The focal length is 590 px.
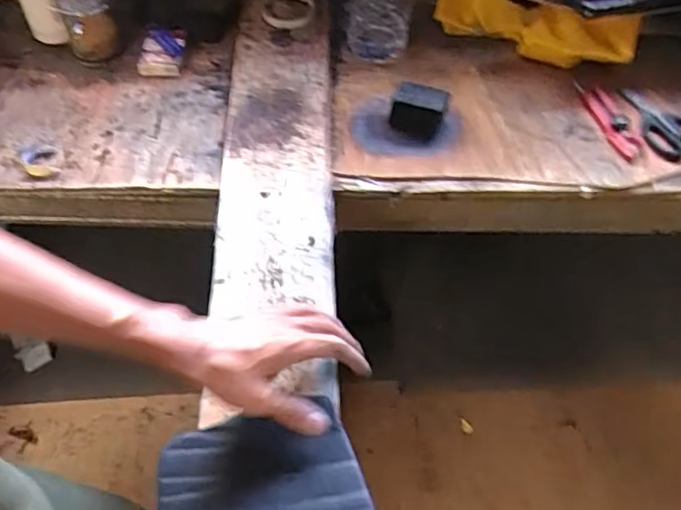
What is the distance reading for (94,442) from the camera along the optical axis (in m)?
1.377

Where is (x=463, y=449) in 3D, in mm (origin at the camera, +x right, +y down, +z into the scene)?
(279, 449, 1415)

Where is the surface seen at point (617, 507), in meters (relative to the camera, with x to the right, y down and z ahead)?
(0.616, 0.569, 1.413)

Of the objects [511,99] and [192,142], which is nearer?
[192,142]

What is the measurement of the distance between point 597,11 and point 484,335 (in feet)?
2.925

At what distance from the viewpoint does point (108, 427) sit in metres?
1.389

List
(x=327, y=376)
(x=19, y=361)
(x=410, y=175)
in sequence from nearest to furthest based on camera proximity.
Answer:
(x=327, y=376) → (x=410, y=175) → (x=19, y=361)

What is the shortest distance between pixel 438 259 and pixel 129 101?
0.860m

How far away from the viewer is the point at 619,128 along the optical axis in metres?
0.795

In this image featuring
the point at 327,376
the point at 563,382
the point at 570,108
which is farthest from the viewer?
the point at 563,382

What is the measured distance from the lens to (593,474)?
4.730 ft

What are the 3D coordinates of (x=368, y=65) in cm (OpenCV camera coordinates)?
(3.8, -27.9, 86.7)

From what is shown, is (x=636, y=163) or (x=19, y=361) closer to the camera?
(x=636, y=163)

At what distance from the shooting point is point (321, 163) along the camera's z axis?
2.353 ft

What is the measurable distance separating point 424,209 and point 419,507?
33.44 inches

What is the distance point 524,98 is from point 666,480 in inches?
43.22

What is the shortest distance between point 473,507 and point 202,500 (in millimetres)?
1031

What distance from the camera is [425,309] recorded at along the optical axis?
4.871ft

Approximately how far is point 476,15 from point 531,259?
735 mm

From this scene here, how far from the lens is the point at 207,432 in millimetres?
506

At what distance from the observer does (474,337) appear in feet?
5.008

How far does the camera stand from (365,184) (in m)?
0.717

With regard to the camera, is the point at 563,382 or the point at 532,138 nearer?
the point at 532,138
